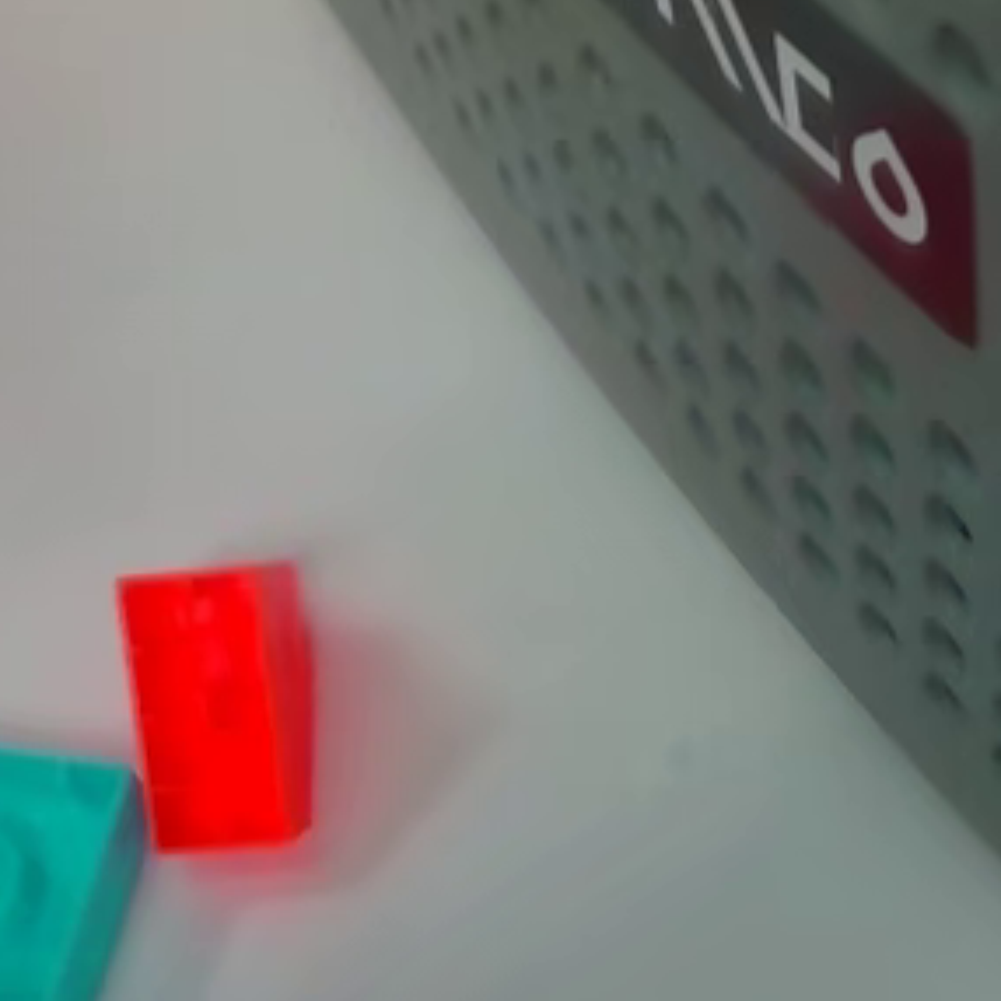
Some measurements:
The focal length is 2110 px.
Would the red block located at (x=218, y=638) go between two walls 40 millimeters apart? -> yes
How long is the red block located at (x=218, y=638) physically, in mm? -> 30 millimeters
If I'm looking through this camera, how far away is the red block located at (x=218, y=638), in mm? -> 234 millimeters
